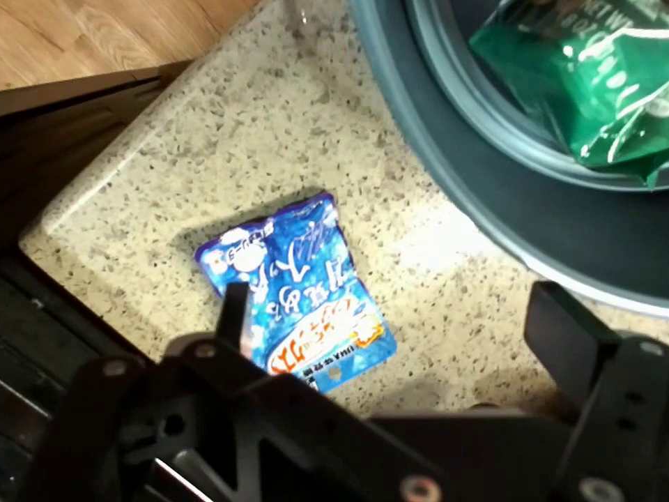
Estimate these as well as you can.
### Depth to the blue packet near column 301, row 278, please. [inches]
11.0

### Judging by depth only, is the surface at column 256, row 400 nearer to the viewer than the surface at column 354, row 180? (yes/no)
yes

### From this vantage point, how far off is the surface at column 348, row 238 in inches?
11.6

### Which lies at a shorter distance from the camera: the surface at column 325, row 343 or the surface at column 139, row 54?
surface at column 325, row 343

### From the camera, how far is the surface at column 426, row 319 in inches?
12.6

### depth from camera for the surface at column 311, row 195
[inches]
11.1

